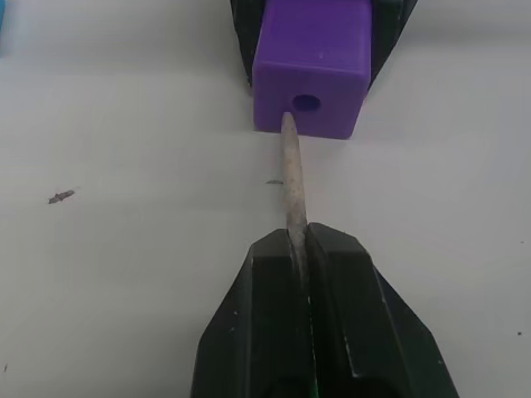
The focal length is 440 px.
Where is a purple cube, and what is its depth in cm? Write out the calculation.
Pixel: (313, 56)
Opposite edges: (256, 57), (370, 67)
Apparent size = sqrt((370 - 256)^2 + (67 - 57)^2) = 114 px
Physical size: about 2.8 cm
Distance = focal length * physical size / apparent size = 440 * 2.8 / 114 = 10.8 cm
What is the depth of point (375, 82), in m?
0.138
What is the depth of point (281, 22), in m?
0.113
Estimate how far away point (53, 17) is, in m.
0.158
